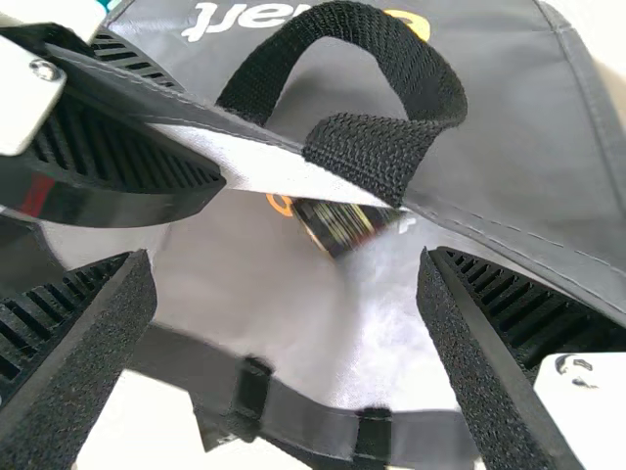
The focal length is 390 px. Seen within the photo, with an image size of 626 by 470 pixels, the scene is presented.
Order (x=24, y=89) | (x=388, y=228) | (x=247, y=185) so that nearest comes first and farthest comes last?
(x=24, y=89) < (x=247, y=185) < (x=388, y=228)

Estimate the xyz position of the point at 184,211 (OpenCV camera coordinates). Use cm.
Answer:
(-4.9, -0.9, 14.7)

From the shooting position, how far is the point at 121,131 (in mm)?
128

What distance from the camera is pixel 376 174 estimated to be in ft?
0.395

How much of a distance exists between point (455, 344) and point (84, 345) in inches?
3.14

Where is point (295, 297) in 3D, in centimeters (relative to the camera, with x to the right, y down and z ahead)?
(-1.5, 5.4, 33.2)

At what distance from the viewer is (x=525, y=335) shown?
76 millimetres

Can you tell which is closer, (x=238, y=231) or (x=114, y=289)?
(x=114, y=289)

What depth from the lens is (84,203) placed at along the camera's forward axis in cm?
11.5

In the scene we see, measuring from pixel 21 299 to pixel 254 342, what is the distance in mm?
249

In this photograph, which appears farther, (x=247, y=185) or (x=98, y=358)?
(x=247, y=185)

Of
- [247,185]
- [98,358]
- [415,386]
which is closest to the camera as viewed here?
[98,358]

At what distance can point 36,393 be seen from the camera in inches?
2.48

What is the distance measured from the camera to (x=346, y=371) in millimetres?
305

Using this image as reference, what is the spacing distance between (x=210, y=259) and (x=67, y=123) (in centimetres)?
24.6

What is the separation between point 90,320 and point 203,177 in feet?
0.246

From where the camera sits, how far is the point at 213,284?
0.346 meters

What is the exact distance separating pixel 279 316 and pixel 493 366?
0.886ft

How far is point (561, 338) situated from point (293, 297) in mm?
269

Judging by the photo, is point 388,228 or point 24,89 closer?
point 24,89

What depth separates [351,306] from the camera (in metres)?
0.321

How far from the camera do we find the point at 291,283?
0.336 metres

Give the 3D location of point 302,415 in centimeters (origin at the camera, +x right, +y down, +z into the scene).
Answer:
(-0.8, 13.9, 29.3)
